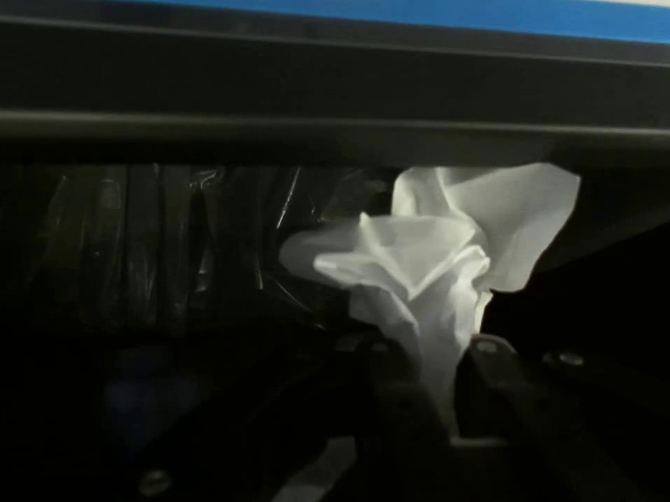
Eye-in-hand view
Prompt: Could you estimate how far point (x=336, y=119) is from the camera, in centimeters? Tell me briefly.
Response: The distance from the camera to point (x=336, y=119) is 10.1 cm.

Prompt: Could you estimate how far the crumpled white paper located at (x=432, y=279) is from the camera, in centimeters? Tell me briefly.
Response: The distance from the camera to the crumpled white paper located at (x=432, y=279) is 13.6 cm.

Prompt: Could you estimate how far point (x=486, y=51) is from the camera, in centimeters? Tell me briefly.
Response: The distance from the camera to point (x=486, y=51) is 11.5 cm.

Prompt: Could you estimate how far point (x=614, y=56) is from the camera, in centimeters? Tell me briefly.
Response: The distance from the camera to point (x=614, y=56) is 12.6 cm.

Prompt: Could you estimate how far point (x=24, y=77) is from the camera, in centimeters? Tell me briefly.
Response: The distance from the camera to point (x=24, y=77) is 8.5 cm.

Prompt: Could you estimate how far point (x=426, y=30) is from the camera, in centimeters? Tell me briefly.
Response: The distance from the camera to point (x=426, y=30) is 11.2 cm.

